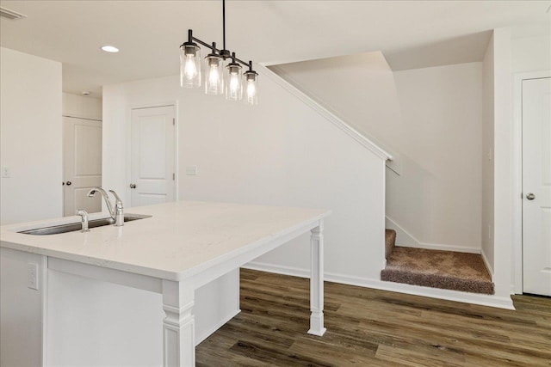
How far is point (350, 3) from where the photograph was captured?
7.82 ft

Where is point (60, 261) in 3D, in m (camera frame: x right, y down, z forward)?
(-0.85, 0.31, 1.33)

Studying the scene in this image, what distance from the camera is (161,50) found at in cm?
340

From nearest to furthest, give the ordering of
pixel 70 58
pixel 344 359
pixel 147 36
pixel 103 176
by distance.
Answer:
pixel 344 359 → pixel 147 36 → pixel 70 58 → pixel 103 176

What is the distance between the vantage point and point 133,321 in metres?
1.73

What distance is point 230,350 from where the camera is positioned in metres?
2.16

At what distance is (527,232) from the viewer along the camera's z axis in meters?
3.12

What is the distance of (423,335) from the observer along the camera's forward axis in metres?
2.35

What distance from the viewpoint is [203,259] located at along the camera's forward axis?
1193mm

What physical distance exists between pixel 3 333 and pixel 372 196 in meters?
2.95

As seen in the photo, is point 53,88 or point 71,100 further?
point 71,100

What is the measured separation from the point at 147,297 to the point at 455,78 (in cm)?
389

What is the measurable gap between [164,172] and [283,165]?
1788 millimetres

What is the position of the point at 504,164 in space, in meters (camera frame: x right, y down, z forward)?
(1.93, -0.16, 2.82)

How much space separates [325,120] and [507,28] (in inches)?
67.8

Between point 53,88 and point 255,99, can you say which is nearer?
point 255,99

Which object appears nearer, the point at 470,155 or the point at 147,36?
the point at 147,36

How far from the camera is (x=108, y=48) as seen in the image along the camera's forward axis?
11.0ft

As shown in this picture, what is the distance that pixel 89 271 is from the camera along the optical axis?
1.26 metres

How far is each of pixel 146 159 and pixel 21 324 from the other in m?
3.50

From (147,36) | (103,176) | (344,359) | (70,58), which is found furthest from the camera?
(103,176)

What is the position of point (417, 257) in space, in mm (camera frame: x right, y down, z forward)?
(1559, 815, 3697)

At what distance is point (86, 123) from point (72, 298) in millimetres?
5031
